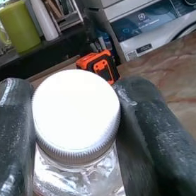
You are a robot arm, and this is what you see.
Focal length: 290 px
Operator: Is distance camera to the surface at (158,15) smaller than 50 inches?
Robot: Yes.
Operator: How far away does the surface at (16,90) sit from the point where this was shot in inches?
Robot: 3.4 inches.
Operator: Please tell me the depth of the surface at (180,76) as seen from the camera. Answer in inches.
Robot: Roughly 23.9 inches.
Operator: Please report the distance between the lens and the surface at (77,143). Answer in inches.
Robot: Estimated at 3.2 inches.
